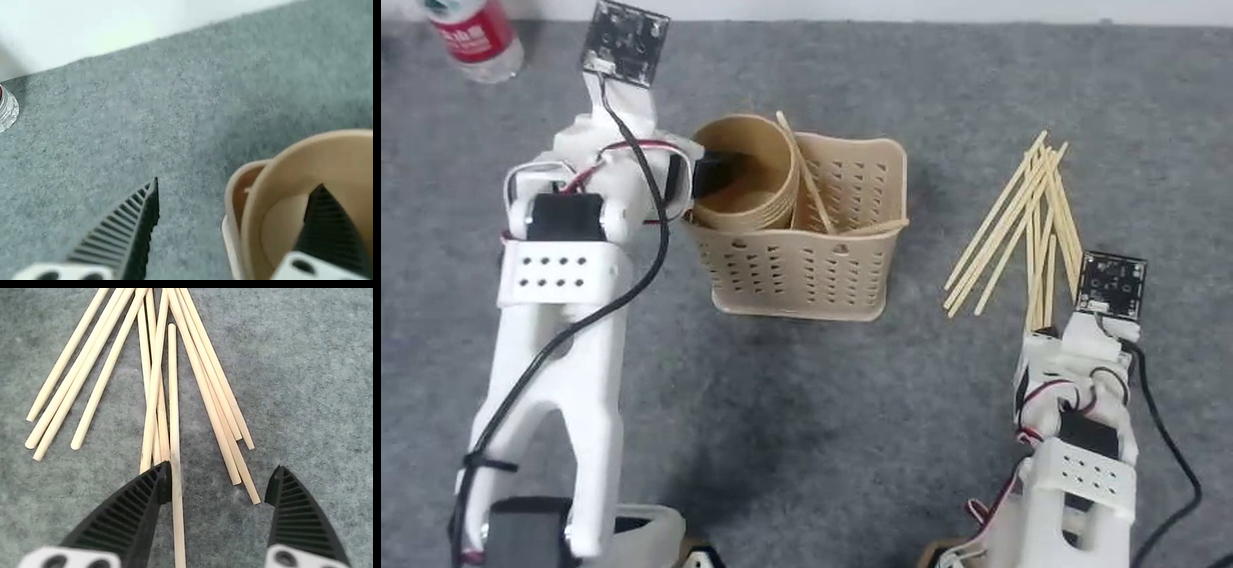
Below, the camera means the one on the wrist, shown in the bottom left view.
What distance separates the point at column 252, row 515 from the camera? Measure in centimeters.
15.5 cm
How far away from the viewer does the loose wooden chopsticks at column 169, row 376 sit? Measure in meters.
0.175 m
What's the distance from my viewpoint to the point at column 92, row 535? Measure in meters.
0.086 m
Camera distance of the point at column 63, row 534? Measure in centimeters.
14.7 cm
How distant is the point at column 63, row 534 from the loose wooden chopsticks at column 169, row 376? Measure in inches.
4.4 in
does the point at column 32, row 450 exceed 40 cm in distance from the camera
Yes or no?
no
